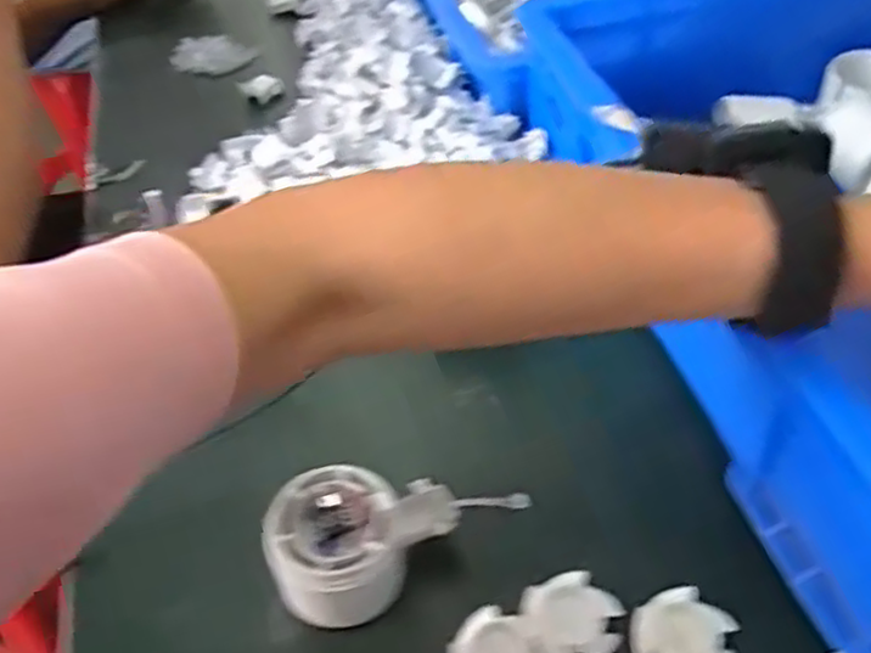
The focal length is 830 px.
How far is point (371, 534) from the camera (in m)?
0.361
